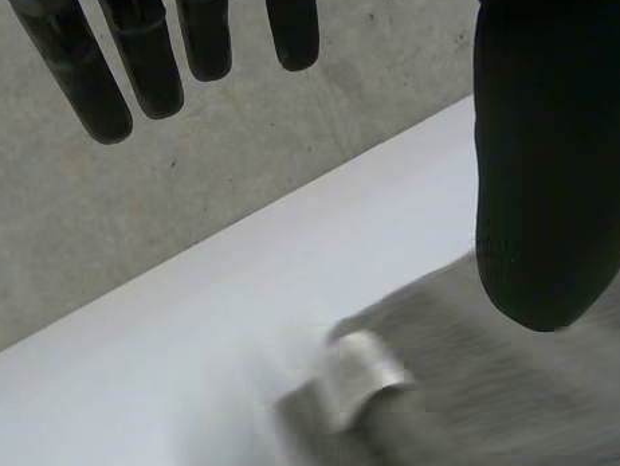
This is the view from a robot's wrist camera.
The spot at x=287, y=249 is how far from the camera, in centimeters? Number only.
52.1
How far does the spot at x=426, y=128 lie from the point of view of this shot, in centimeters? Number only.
68.7
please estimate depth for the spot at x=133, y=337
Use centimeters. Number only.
47.9
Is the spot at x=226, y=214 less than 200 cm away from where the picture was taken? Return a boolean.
True
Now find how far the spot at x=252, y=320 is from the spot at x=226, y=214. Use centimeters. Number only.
27.1
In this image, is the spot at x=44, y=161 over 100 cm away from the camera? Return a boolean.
False
